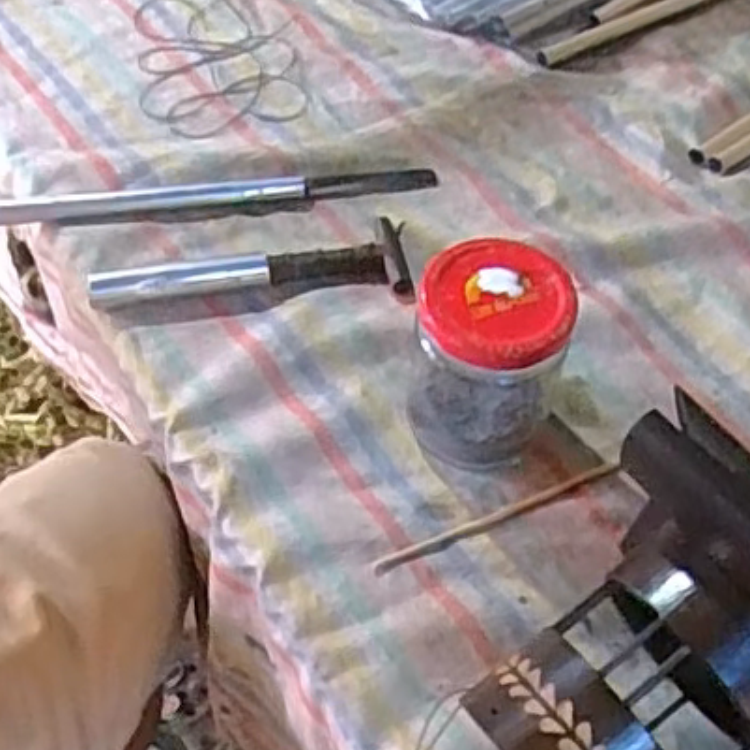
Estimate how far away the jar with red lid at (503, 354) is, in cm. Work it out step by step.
Endpoints: (493, 237), (493, 471)
True span ≈ 10.5 cm
Apparent span = 471 − 237 = 234 px
Focal length ≈ 1070 px
Distance from the camera = focal length × true span ÷ apparent span = 1070 × 10.5 ÷ 234 = 48.0 cm
